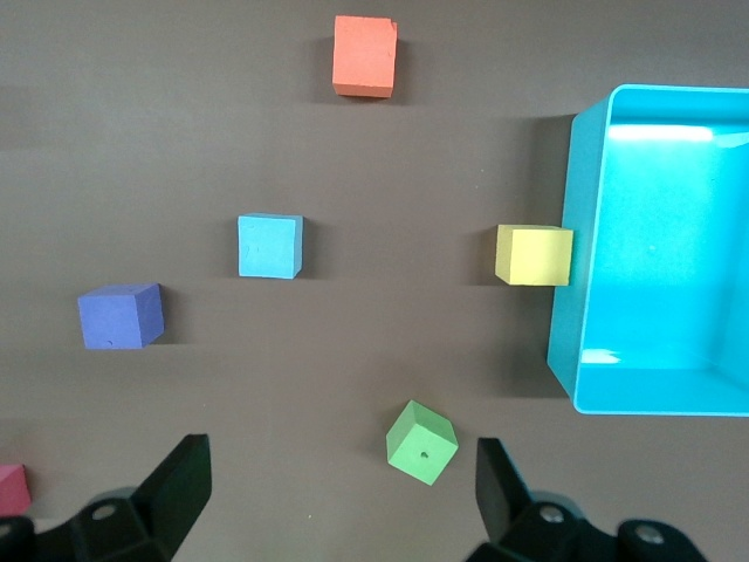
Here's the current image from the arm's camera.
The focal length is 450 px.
Should I advise someone starting from the resting block at (423, 441) to search to the right in the image for the blue block at (121, 315)?
Answer:
No.
If the image were mirrored left-to-right, which side would the blue block at (121, 315) be on relative to the resting block at (423, 441), right or left?
Answer:
Right.
